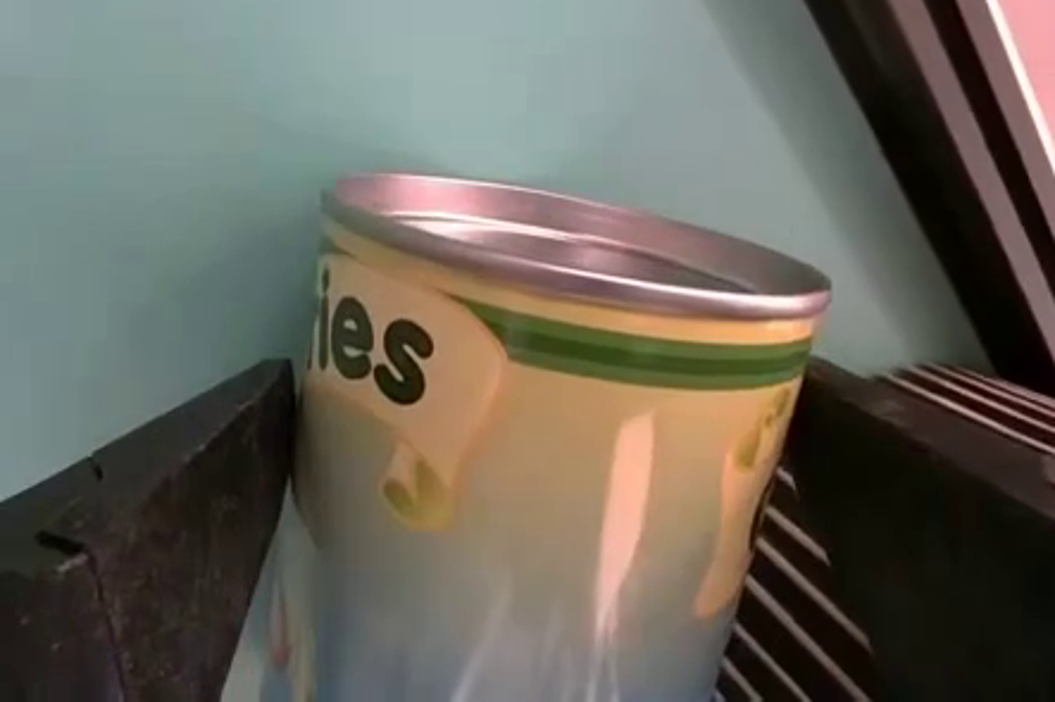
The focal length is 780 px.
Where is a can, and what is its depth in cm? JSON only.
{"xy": [560, 353], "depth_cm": 7.4}
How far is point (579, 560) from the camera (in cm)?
8.0
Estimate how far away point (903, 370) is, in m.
0.185
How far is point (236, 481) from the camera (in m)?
0.083
